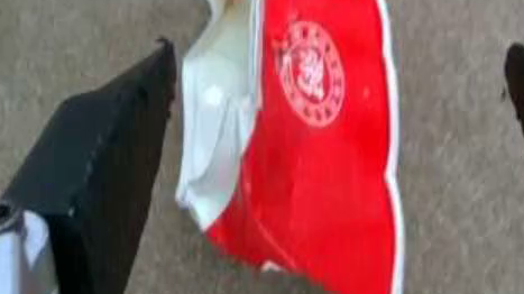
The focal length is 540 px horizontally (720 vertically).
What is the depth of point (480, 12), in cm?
33.7
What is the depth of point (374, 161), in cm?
25.3
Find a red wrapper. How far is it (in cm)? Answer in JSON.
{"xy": [286, 76], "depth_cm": 24.1}
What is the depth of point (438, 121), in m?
0.300
